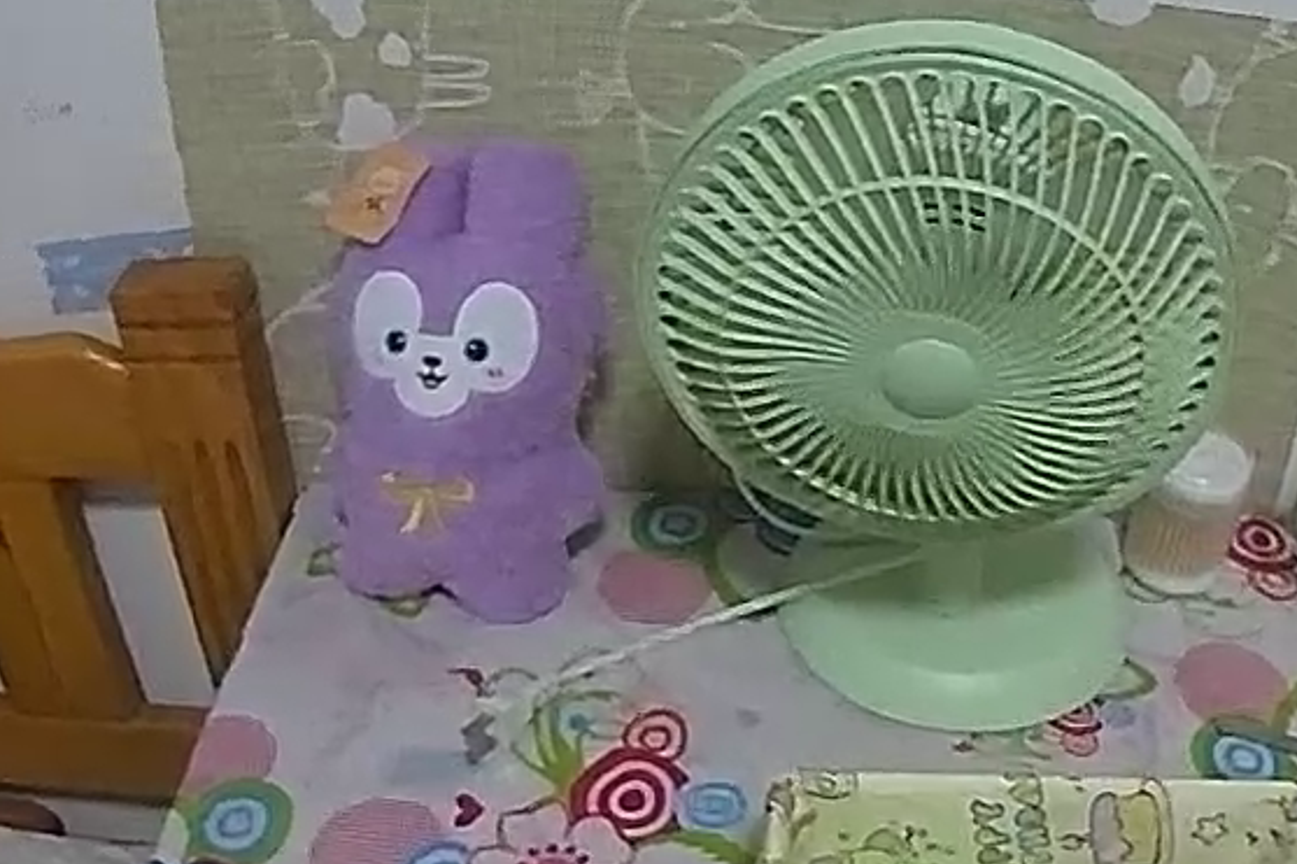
Between the green desk fan and the purple plush rabbit, which would max() with key set to pixel x return, the green desk fan or the purple plush rabbit? Answer: the green desk fan
Moving sideways, through which edge could the pale yellow-green storage box located at x=851, y=839 leave the frame after the shorter trip: right or left? Answer: right
To check whether a tray fits between them, you run a ruler from the green desk fan toward the purple plush rabbit. Which way in the picture does it point, left or right? Answer: left
